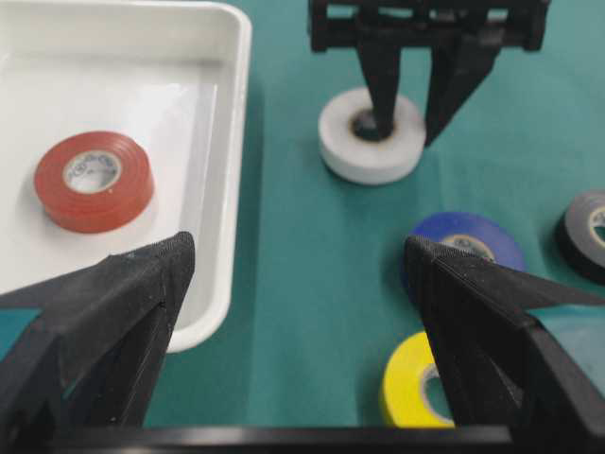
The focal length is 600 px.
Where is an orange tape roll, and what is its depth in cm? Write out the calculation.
Position in the image: (93, 180)
Edge pixels: (38, 196), (150, 168)
Apparent size = √((150 − 38)² + (196 − 168)²) = 115 px
Real size ≈ 7.2 cm
Distance = focal length × real size / apparent size = 600 × 7.2 / 115 = 37.6 cm
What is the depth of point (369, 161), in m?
0.407
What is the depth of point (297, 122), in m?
0.457
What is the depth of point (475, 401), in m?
0.125
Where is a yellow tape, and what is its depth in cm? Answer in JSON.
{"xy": [410, 368], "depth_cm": 32.7}
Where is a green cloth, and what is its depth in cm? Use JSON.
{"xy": [319, 316], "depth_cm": 36.3}
